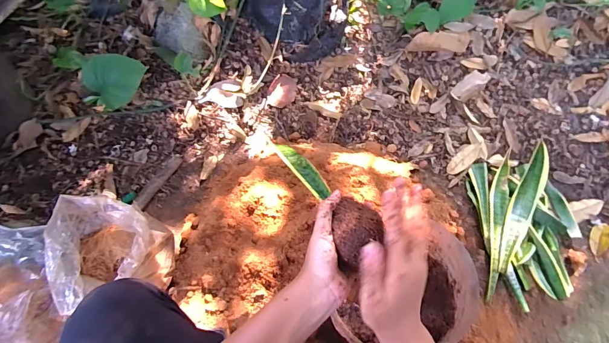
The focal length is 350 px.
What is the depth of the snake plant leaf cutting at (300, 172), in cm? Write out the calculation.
Edges: (274, 143), (324, 199)
Real size ~ 11.4 cm
Size in the image = sqrt((324 - 274)**2 + (199 - 143)**2) = 75 px
Depth = focal length * real size / size in the image = 350 * 11.4 / 75 = 53.2 cm
